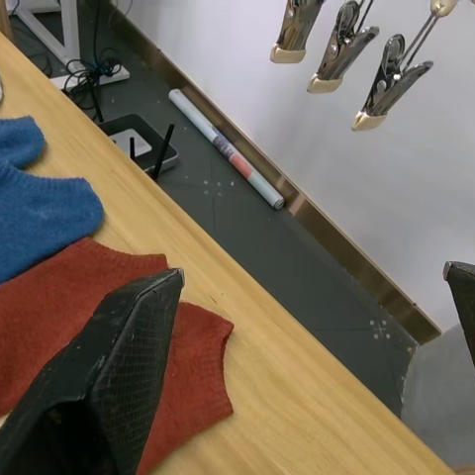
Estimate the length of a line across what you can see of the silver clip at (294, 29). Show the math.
True size ≈ 1.6 cm
Opposite edges: (282, 26), (308, 34)
Size in the image = √((308 - 282)² + (34 - 26)²) = 27 px
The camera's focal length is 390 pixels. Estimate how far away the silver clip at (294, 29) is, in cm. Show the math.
Depth = focal length · true size / size in the image = 390 · 1.6 / 27 = 23.1 cm
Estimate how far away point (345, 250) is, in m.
1.18
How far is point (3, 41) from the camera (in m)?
0.44
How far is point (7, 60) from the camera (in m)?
0.42
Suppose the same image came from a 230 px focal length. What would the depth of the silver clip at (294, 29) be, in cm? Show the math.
Depth = focal length · true size / size in the image = 230 · 1.6 / 27 = 13.6 cm
